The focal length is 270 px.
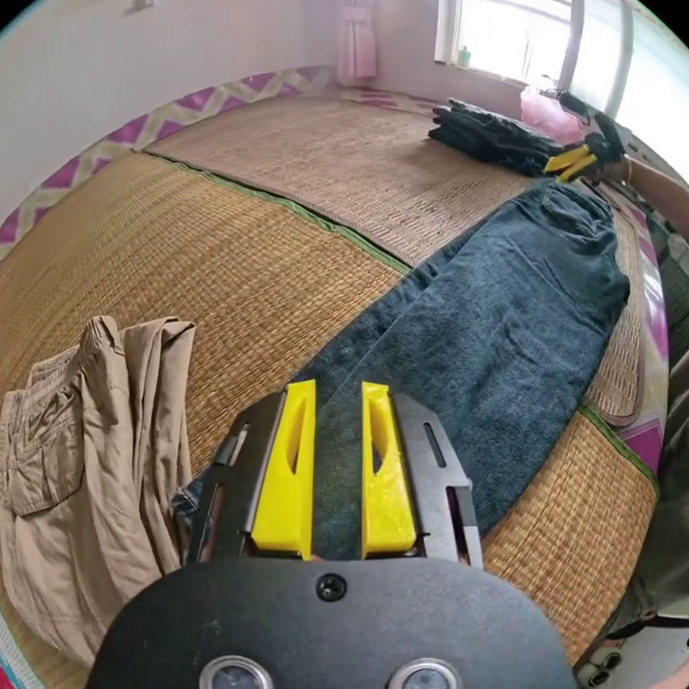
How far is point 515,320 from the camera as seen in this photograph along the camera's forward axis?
32.9 centimetres

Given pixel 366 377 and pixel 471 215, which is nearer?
pixel 366 377

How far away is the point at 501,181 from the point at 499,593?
2.892 feet

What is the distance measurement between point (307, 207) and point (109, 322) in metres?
0.380

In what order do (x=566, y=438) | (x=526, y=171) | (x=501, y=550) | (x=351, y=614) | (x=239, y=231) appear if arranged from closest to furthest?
(x=351, y=614) → (x=501, y=550) → (x=566, y=438) → (x=239, y=231) → (x=526, y=171)

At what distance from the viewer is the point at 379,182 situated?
556mm

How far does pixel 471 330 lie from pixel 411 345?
0.263ft

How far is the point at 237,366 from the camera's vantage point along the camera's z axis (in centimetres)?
29.3

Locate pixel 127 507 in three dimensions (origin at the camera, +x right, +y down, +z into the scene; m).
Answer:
(-0.181, 0.128, 0.149)

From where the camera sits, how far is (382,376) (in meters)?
0.272

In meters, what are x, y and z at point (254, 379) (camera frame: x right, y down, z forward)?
(-0.099, 0.037, 0.285)

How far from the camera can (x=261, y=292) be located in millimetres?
351

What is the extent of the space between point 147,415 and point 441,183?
2.379ft

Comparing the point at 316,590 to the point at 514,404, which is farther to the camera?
the point at 514,404

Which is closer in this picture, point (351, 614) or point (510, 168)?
point (351, 614)

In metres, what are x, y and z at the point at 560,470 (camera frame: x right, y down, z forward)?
(0.254, 0.136, 0.230)

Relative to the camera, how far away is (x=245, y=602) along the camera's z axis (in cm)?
3.5

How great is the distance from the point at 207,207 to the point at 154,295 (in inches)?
10.09

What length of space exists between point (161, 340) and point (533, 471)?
0.448 meters

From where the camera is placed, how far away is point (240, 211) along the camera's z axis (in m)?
0.478

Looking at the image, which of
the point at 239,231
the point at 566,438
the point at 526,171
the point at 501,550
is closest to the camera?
the point at 501,550

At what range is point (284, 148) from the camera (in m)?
0.719

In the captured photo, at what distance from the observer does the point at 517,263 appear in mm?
401
